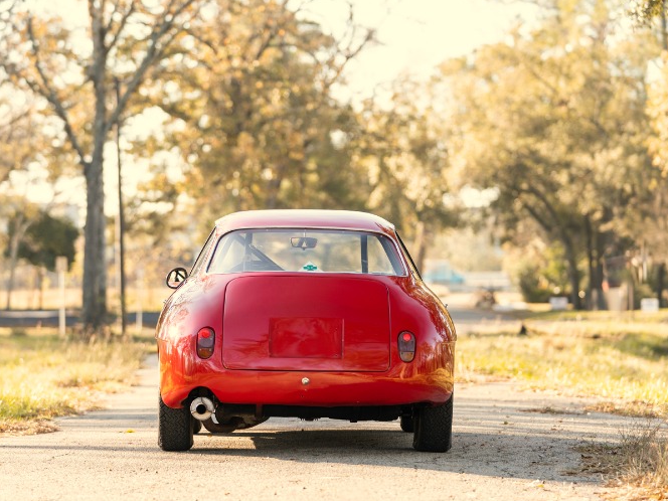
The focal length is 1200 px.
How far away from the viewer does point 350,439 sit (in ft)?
30.0

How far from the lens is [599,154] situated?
164 ft

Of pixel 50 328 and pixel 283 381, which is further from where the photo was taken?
pixel 50 328

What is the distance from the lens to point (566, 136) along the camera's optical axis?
174ft

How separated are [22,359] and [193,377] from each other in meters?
13.5

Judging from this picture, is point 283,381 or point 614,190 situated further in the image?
point 614,190

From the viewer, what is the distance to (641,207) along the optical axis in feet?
172

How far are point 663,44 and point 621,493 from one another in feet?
154

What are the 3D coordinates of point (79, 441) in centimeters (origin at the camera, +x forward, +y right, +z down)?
(917, -195, 146)

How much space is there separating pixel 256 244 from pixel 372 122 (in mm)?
35922

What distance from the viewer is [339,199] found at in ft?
181

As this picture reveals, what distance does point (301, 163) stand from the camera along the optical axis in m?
42.0

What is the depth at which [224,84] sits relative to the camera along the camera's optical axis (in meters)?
38.0

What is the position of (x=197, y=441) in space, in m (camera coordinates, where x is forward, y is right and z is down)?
(8.94, -1.02, 1.42)

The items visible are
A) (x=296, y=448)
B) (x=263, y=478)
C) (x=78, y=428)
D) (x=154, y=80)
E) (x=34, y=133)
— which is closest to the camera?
(x=263, y=478)

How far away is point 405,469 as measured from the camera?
7.37 metres

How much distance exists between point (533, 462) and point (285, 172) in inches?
1322

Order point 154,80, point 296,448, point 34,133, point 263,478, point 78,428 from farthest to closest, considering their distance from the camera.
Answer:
point 34,133 > point 154,80 > point 78,428 > point 296,448 > point 263,478

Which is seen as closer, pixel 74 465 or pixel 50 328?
pixel 74 465

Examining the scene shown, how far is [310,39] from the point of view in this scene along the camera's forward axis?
41745 millimetres

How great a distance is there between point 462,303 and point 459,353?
5901cm

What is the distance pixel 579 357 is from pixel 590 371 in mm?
3194

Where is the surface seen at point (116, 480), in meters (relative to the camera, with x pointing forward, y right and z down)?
(6.95, -1.26, 1.33)
